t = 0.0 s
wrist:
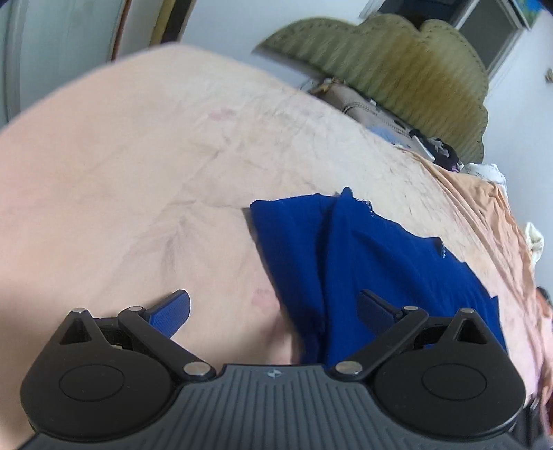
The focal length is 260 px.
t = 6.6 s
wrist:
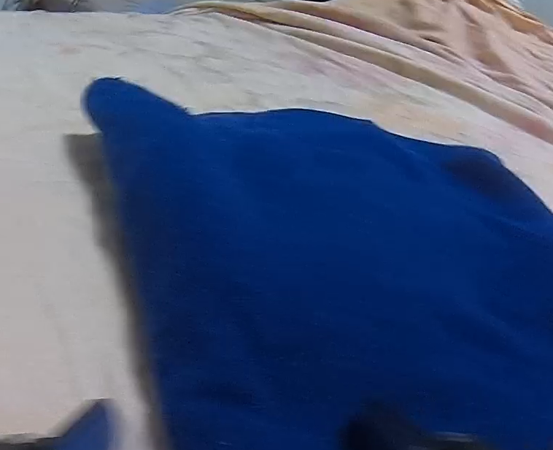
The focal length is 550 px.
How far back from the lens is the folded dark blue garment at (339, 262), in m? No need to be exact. 0.21 metres
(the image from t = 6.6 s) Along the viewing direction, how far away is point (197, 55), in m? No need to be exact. 0.52 metres
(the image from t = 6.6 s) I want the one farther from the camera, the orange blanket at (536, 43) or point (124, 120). the orange blanket at (536, 43)
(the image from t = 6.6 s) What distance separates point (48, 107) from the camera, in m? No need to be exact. 0.34 metres
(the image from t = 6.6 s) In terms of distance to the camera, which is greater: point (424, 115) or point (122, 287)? point (424, 115)
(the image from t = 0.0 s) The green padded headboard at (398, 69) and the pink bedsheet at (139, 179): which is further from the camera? the green padded headboard
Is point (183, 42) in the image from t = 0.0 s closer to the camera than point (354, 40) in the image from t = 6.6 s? nope
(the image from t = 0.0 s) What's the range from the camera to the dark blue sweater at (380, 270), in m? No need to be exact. 0.24 metres
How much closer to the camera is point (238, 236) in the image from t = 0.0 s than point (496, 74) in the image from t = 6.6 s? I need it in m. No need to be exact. 0.45 metres
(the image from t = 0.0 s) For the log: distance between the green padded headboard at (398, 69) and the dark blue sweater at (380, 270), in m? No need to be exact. 1.49 metres
